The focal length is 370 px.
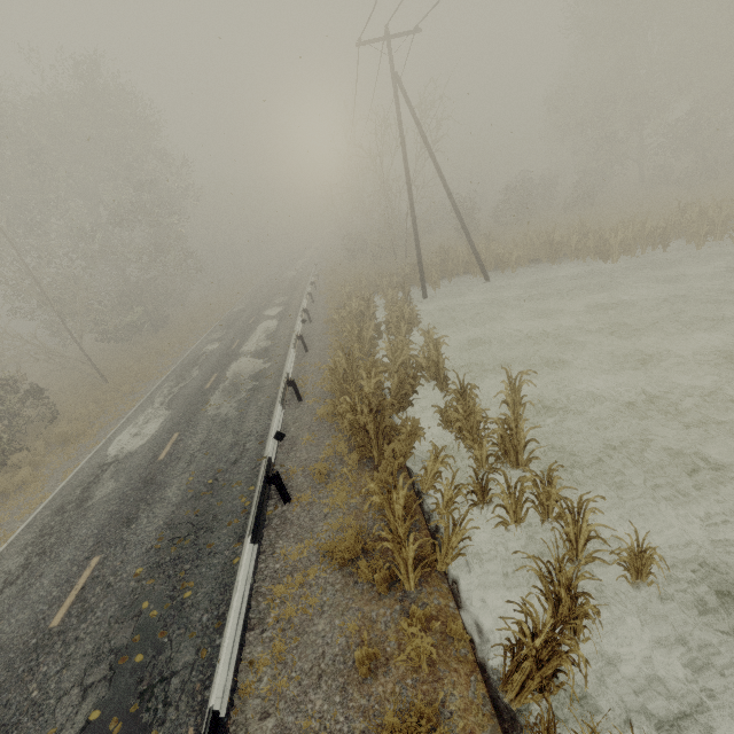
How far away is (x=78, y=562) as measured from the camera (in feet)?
27.3

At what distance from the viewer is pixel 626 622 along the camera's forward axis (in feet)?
17.6

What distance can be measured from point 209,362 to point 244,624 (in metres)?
15.5

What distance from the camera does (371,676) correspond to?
511 centimetres

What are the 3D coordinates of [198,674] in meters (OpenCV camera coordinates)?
(-2.54, 4.65, 5.54)

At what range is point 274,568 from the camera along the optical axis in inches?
280

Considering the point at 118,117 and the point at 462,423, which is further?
the point at 118,117

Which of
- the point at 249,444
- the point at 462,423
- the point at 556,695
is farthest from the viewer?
the point at 249,444

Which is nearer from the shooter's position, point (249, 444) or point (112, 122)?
point (249, 444)

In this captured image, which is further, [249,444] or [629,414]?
[249,444]

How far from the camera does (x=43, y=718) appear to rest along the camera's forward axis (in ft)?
18.0

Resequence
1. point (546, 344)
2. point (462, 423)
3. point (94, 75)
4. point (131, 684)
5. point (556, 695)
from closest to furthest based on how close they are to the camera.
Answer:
point (556, 695) < point (131, 684) < point (462, 423) < point (546, 344) < point (94, 75)

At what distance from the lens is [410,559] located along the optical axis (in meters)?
5.74

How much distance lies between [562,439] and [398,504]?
16.5 feet

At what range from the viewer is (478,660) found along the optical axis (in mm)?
5133

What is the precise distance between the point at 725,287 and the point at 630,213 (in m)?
15.1

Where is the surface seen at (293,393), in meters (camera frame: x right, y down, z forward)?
(-2.80, 1.02, 13.89)

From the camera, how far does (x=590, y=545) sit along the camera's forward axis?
6.52 metres

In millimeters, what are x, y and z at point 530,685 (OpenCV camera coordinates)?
(1992, 3879, 4473)

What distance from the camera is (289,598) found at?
646 centimetres

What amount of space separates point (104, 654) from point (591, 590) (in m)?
8.08
